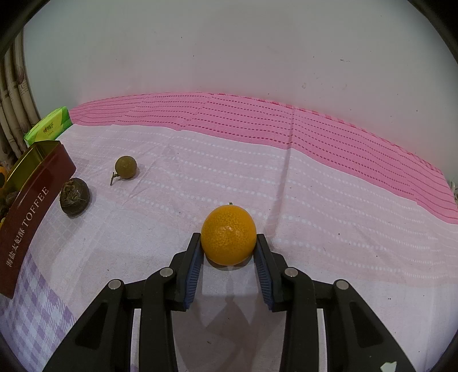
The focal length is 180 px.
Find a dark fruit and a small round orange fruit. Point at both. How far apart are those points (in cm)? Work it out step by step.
Dark fruit: at (126, 164), depth ~ 15.9 cm
Small round orange fruit: at (228, 237), depth ~ 10.0 cm
Gap across the image ~ 11.8 cm
Depth gap = 15.9 - 10.0 = 5.9 cm
Straight-line distance = sqrt(gap across the image**2 + depth gap**2) = sqrt(11.8**2 + 5.9**2) = 13.2 cm
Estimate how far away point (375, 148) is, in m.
0.217
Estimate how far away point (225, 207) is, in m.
0.114
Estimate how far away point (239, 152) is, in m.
0.194
